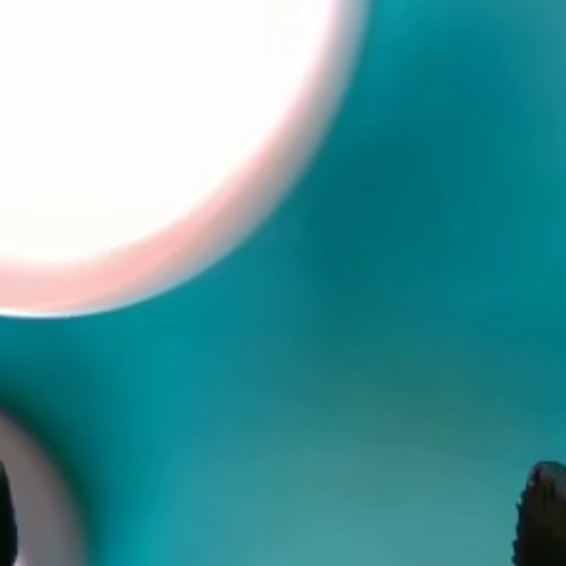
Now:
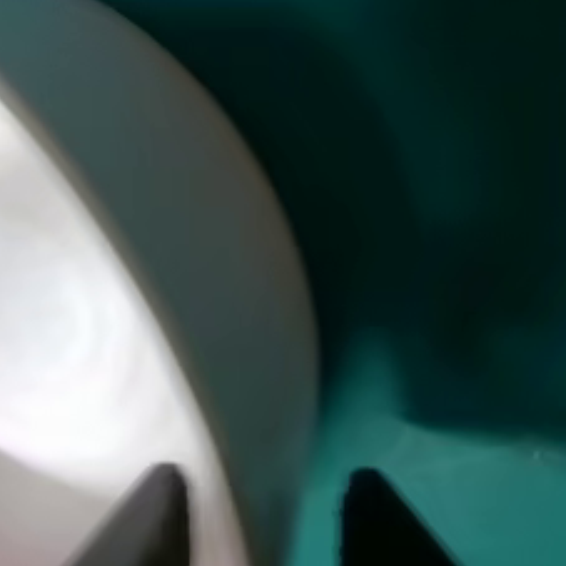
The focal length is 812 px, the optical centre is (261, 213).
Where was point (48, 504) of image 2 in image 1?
out of view
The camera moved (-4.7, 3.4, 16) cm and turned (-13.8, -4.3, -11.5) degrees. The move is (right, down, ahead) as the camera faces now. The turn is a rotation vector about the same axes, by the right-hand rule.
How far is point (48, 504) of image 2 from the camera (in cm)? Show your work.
Match in image 1: out of view, so can't triangulate
Depth by eye ≈ 14.1 cm
